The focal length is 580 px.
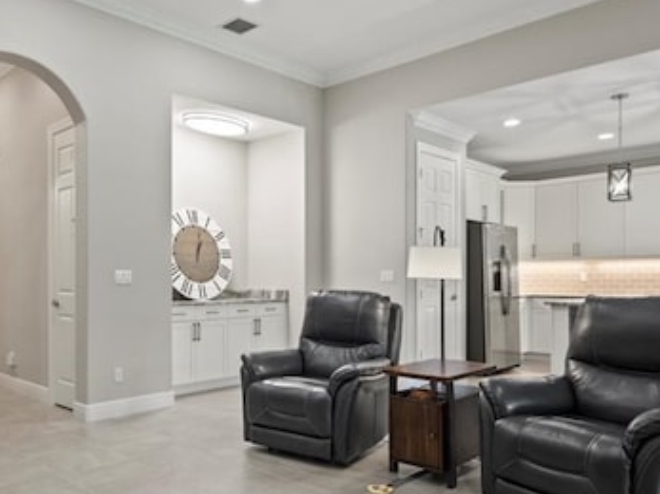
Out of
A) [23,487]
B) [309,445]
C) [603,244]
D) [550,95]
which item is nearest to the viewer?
[23,487]

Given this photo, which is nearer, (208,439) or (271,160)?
(208,439)

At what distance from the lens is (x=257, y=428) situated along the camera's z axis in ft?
12.5

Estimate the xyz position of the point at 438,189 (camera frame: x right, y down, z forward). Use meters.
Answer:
(1.13, -0.61, 6.68)

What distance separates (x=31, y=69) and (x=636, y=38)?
15.0 ft

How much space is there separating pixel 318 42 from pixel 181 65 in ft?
4.59

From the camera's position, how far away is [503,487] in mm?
2955

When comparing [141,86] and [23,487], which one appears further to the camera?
[141,86]

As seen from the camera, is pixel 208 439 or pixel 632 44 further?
pixel 632 44

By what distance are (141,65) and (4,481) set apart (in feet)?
11.6

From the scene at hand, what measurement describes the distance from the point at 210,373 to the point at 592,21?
4498 mm

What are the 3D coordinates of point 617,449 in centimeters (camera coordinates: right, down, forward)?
(119, 86, 261)

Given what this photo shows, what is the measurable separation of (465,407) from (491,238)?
465 cm

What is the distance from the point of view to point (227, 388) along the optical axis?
19.7 feet

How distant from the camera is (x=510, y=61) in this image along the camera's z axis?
5507mm

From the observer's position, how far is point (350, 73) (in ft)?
21.6

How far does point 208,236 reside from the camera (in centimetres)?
648

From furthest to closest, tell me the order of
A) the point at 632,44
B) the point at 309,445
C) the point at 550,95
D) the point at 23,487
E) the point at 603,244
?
the point at 603,244 > the point at 550,95 > the point at 632,44 > the point at 309,445 > the point at 23,487

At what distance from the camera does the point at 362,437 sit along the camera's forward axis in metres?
3.68

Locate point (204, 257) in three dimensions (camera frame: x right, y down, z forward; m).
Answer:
(-1.43, 0.12, 6.41)

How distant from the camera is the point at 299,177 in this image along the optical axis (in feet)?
21.7

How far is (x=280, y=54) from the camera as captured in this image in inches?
241

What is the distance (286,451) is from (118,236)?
226 centimetres
